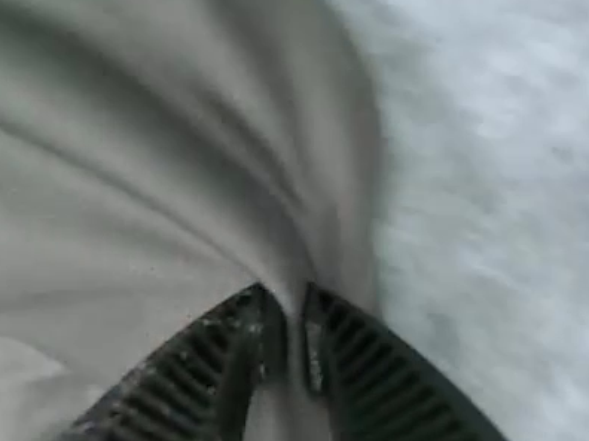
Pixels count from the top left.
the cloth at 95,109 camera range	0.164 m
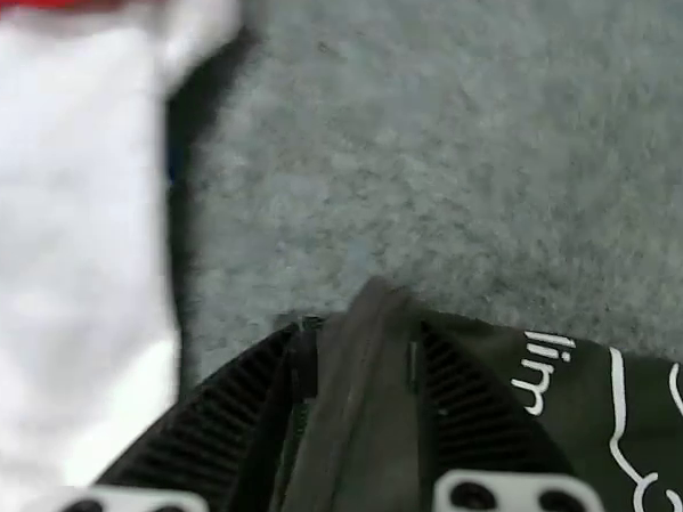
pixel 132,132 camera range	0.179 m
